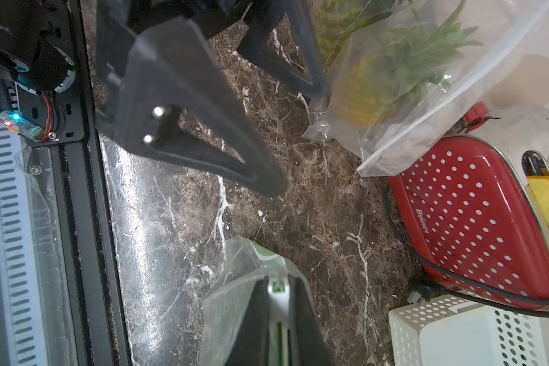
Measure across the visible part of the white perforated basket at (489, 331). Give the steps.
Actual size ≈ 26.5 cm
Edges: (391, 330), (540, 330)
Size in the image = 540 - 391 = 149 px
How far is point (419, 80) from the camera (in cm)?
27.7
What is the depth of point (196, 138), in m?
0.12
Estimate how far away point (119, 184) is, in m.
0.34
